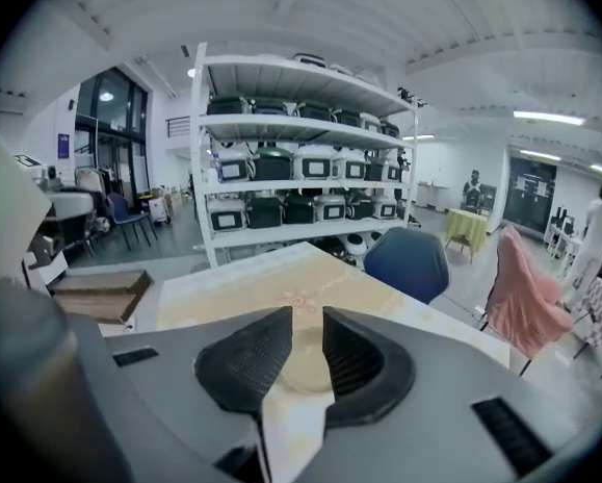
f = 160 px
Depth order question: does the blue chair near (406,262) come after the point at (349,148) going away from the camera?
no
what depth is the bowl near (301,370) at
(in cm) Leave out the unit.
24.1
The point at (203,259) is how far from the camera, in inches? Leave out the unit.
61.5
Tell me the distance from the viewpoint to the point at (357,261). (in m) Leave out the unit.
1.537
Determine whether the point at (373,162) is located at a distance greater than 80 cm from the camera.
yes
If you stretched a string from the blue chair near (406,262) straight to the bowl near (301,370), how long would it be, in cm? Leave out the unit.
72.6
